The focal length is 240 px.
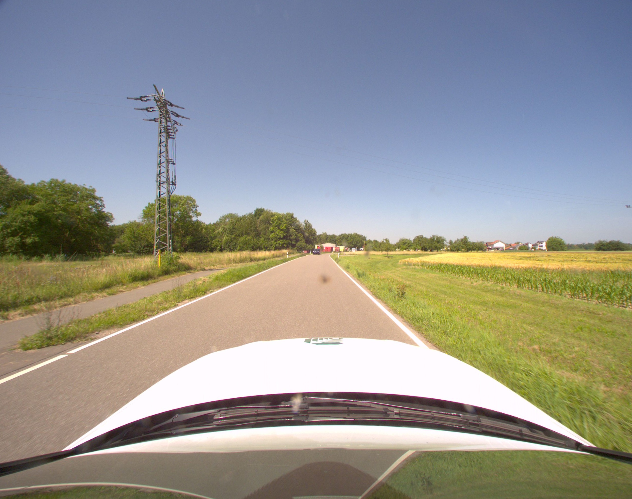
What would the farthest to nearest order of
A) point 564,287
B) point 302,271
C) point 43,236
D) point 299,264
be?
1. point 43,236
2. point 299,264
3. point 302,271
4. point 564,287

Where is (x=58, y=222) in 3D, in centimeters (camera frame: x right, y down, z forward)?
(-3732, -357, 3372)

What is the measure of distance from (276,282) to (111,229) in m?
49.8

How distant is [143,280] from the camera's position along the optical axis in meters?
13.4

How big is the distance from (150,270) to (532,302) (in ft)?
66.6

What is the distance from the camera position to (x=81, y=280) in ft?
31.8

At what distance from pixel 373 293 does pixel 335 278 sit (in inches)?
172

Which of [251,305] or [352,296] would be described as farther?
[352,296]

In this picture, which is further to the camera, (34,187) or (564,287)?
(34,187)

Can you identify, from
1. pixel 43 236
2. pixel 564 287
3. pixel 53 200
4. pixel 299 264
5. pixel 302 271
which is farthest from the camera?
pixel 53 200

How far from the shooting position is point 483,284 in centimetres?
1431

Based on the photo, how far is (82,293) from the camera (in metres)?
9.32

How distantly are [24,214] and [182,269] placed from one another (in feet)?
87.1

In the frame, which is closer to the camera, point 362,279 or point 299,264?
point 362,279

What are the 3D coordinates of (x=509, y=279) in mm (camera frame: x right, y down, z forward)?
(11629, 1916, 14536)

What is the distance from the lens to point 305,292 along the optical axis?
8.37 m

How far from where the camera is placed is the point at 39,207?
2956cm

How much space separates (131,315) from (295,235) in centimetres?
7472

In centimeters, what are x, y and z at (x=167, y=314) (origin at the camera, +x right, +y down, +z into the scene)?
(-366, 157, 567)

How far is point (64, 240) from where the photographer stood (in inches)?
1536

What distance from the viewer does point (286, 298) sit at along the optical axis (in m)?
7.25

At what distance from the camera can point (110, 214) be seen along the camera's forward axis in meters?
40.7

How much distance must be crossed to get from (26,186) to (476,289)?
60.2 meters
